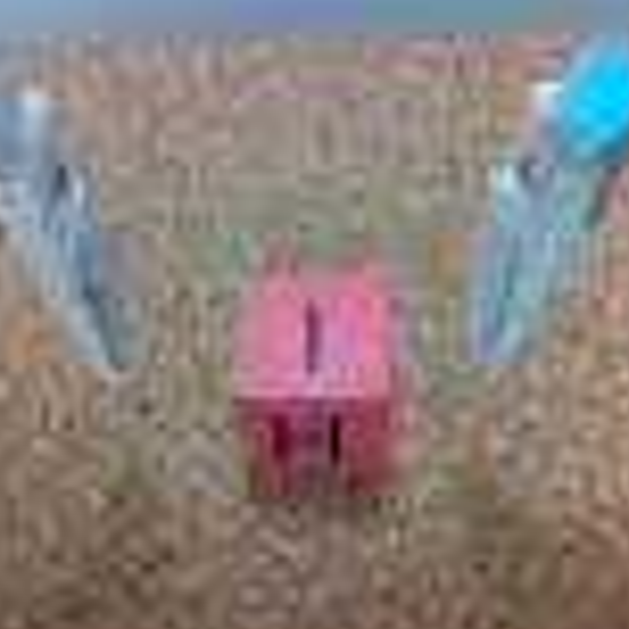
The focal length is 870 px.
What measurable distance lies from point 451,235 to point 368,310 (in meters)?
0.074

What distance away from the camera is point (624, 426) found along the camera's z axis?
0.741ft

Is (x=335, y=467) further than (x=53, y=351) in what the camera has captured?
No

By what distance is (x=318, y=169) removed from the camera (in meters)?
0.286

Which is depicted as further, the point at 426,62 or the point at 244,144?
the point at 426,62

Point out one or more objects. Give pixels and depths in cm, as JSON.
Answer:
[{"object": "pink block", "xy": [310, 384], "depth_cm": 19.2}]

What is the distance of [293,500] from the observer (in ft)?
0.705

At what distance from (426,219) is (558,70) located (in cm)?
8.9

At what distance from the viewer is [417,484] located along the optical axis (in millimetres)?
217

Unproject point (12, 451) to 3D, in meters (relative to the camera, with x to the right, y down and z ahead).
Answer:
(-0.077, 0.035, 0.224)

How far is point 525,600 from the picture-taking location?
200 millimetres

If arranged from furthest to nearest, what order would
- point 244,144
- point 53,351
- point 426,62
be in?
point 426,62 → point 244,144 → point 53,351

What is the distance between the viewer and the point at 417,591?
20.1cm

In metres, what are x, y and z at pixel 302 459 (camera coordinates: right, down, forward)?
(-0.003, 0.035, 0.211)

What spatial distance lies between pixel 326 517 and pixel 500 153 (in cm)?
14.1

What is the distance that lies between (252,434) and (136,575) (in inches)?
1.67

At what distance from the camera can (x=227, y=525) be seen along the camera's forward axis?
0.211 meters

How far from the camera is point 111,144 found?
0.960 ft
